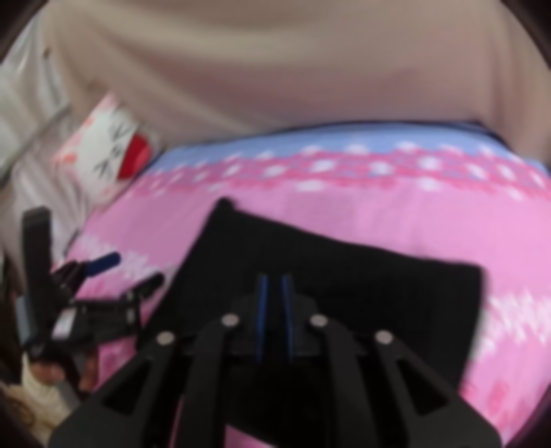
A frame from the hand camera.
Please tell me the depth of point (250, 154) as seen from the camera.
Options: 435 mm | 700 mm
435 mm

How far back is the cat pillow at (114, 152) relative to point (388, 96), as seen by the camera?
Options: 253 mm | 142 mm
253 mm

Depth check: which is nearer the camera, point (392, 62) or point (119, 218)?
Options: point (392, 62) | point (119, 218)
point (392, 62)

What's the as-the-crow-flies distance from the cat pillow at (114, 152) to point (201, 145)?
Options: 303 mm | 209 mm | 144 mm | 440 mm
303 mm

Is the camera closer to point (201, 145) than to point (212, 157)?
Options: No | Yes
No

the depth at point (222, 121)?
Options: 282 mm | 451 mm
451 mm

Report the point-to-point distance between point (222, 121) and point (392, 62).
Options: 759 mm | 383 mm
383 mm

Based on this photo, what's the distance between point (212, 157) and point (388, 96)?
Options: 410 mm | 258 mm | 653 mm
410 mm

